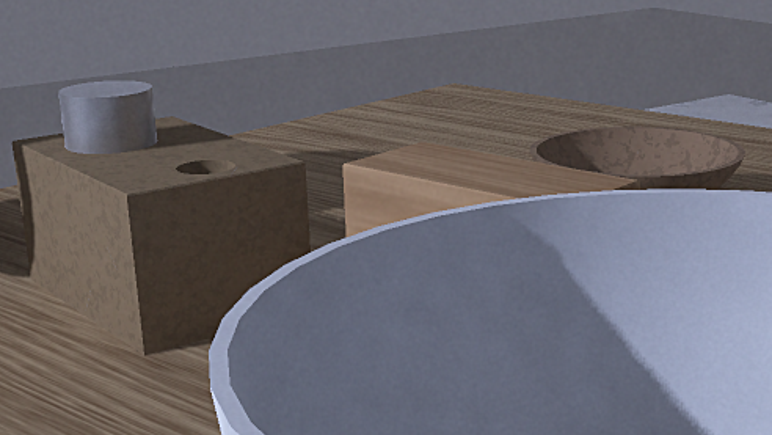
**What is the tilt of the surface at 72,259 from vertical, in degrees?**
0 deg

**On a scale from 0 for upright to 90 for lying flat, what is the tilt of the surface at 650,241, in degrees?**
8 deg

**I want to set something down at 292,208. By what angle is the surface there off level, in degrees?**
90 deg

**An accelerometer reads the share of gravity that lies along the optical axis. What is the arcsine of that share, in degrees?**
16 deg

